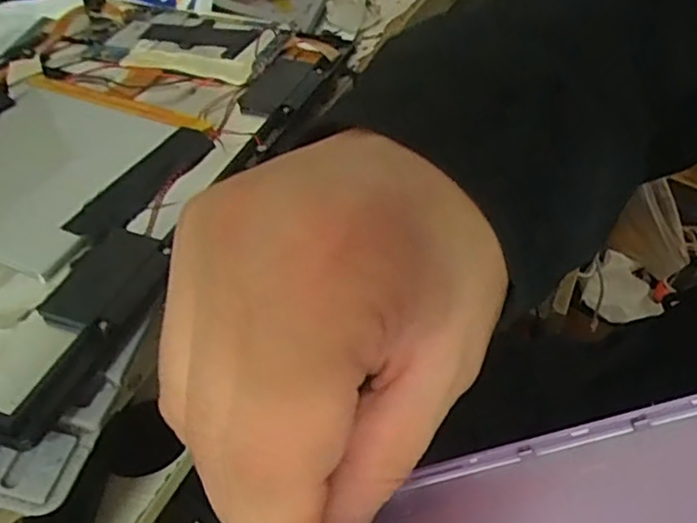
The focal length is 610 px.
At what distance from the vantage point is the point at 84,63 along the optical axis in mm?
310

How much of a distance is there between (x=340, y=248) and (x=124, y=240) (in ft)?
0.422

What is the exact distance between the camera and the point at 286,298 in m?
0.114

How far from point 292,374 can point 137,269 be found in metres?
0.114

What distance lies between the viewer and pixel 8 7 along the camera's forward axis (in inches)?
14.74

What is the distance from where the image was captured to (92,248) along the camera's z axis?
216mm

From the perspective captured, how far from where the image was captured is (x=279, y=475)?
4.41 inches

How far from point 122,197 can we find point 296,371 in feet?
0.490

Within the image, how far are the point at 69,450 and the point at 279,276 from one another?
10.6 cm

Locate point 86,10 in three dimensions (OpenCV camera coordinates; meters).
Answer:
(-0.138, -0.132, 0.346)

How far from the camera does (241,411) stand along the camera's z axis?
0.115 meters

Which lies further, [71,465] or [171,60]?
[171,60]

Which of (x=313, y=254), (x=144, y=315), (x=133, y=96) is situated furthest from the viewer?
(x=133, y=96)

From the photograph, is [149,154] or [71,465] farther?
[149,154]

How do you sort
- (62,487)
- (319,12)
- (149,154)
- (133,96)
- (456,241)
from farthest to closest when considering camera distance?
1. (319,12)
2. (133,96)
3. (149,154)
4. (62,487)
5. (456,241)

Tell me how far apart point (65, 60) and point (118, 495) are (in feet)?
0.828

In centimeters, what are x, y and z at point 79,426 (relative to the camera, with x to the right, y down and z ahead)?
(-8.0, 5.0, 18.4)

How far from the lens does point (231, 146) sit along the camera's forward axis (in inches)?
10.26

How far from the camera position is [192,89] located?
29.1 cm

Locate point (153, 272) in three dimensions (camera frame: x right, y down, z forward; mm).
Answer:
(-65, 4, 207)

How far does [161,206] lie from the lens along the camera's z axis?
23.1 centimetres

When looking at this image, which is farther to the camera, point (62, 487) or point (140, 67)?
point (140, 67)

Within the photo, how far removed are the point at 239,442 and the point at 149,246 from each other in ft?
0.382
